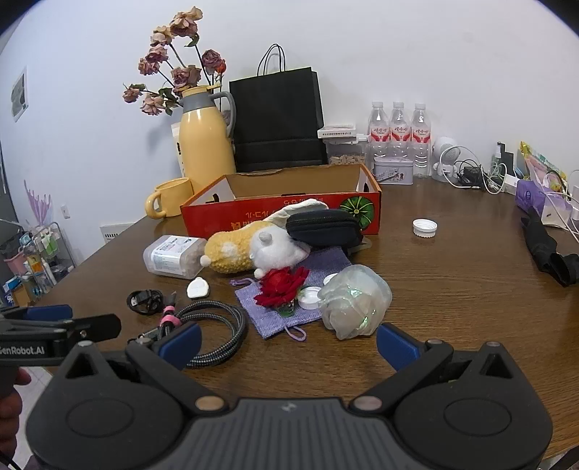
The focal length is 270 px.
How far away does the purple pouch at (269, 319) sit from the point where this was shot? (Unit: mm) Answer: about 256 mm
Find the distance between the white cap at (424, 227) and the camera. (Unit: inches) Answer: about 14.9 in
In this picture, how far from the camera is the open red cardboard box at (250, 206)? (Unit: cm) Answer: about 40.5 cm
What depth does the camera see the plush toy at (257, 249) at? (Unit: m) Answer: about 0.283 m
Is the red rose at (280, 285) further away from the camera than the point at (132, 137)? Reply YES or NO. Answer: NO
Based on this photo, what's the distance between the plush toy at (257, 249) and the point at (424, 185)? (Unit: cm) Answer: about 54.4 cm
